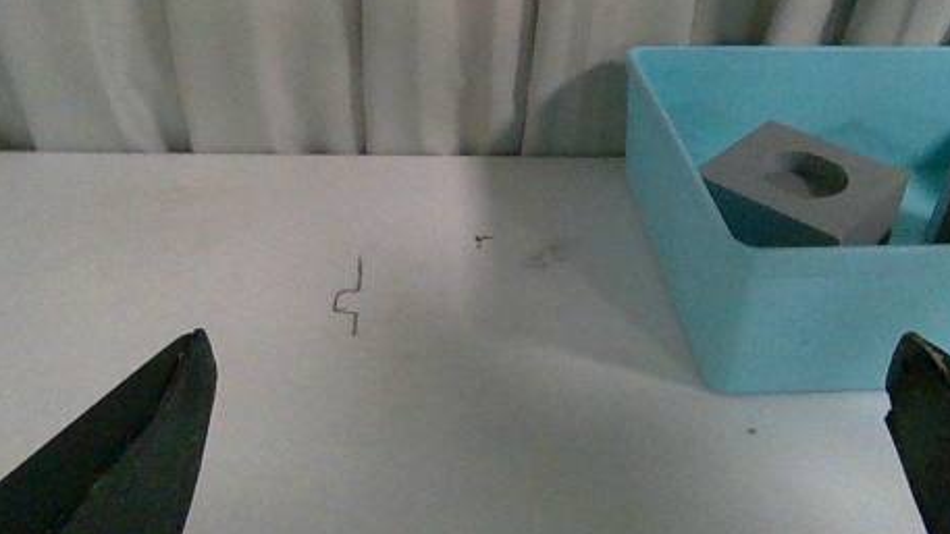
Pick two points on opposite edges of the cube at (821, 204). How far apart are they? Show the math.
Actual size ≈ 11.2 cm
Edges: (708, 162), (891, 231)
Size in the image = √((891 − 708)² + (231 − 162)²) = 196 px
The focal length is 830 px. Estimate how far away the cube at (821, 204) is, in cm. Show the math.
Depth = focal length × actual size ÷ size in the image = 830 × 11.2 ÷ 196 = 47.4 cm
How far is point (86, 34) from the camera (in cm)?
57.1
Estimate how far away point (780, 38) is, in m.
0.59
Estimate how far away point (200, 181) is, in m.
0.61
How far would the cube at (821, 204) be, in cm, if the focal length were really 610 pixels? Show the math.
Depth = focal length × actual size ÷ size in the image = 610 × 11.2 ÷ 196 = 34.9 cm
